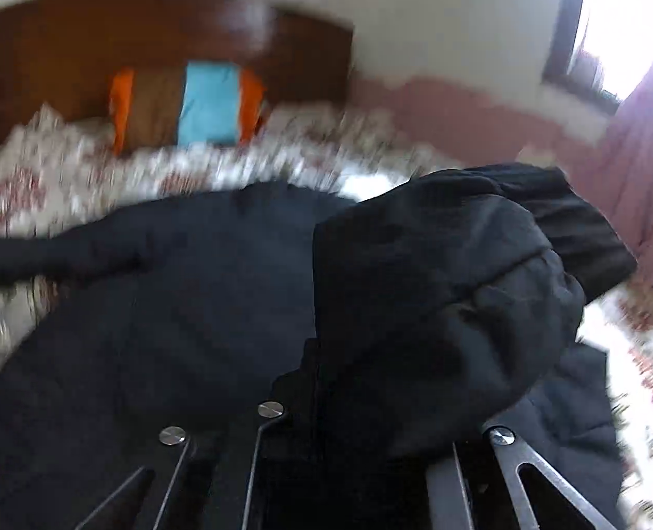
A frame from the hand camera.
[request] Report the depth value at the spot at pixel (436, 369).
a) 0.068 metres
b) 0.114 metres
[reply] a
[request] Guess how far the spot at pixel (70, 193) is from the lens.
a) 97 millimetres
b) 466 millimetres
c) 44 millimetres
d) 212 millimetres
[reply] b
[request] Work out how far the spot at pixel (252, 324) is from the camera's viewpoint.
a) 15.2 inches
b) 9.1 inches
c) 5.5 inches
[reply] b
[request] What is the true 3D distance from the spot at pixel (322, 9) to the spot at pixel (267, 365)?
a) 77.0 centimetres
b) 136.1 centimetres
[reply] b
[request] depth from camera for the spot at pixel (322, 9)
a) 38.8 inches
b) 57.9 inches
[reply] a
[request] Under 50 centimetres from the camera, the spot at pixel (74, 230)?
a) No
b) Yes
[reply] b
